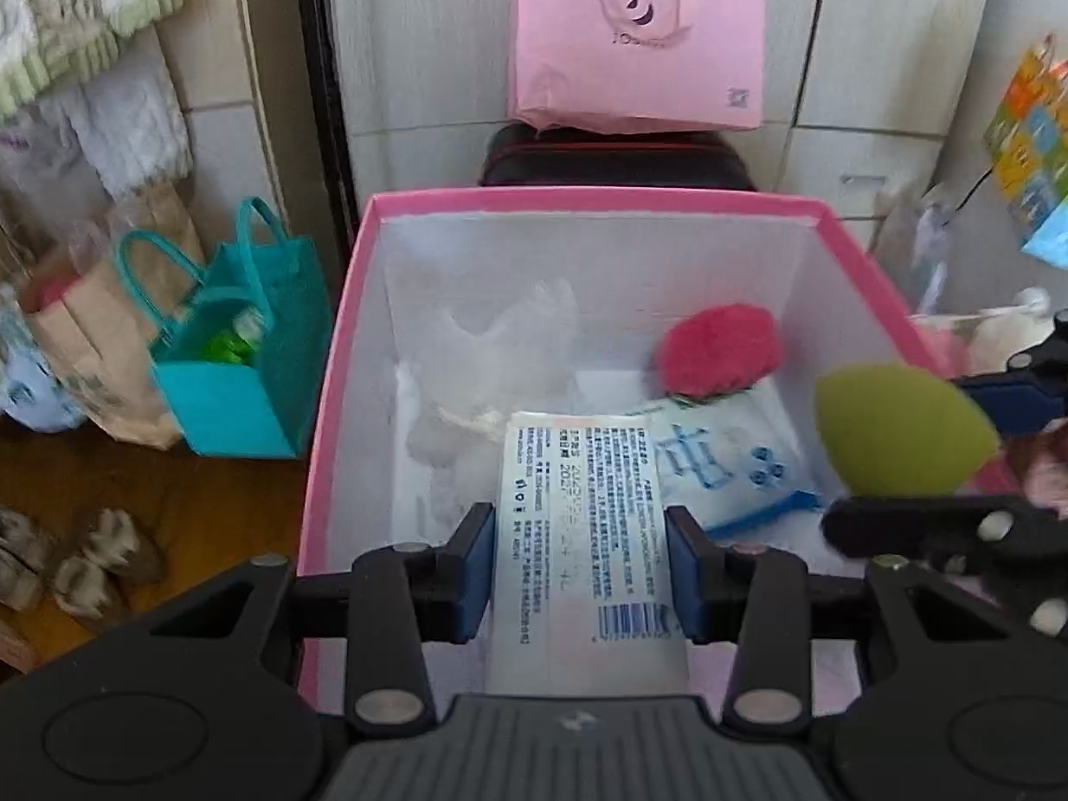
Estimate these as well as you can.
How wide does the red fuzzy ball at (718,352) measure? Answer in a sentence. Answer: The width across the red fuzzy ball at (718,352) works out to 3.9 centimeters.
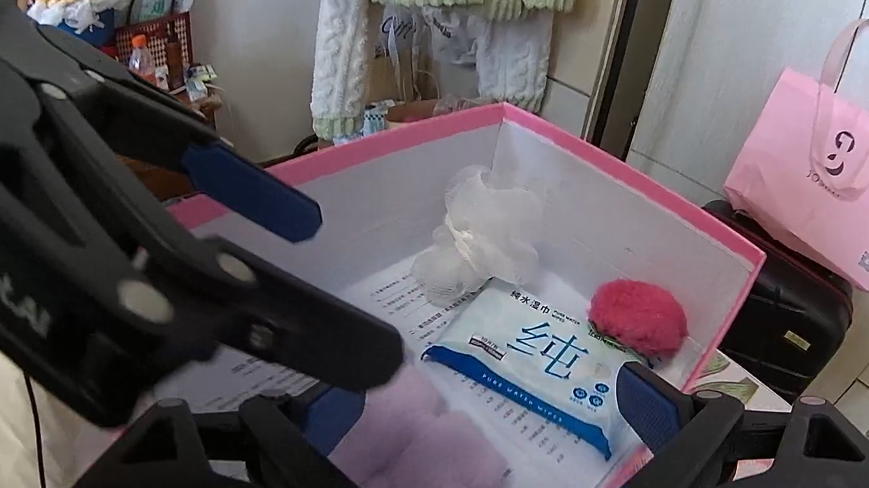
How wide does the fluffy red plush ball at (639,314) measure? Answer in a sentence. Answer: The width across the fluffy red plush ball at (639,314) works out to 4.0 centimeters.
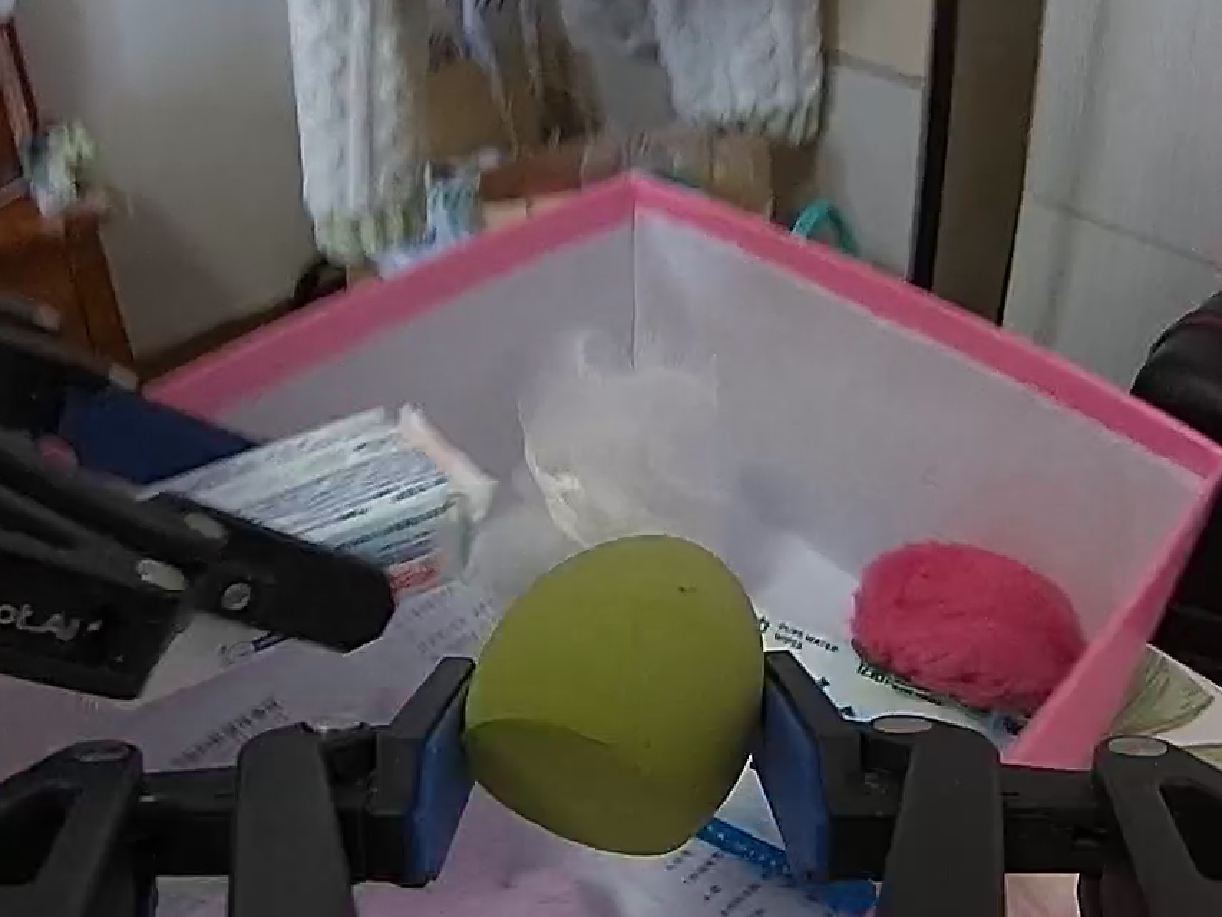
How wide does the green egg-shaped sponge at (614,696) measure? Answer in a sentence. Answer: The width across the green egg-shaped sponge at (614,696) works out to 3.3 centimeters.
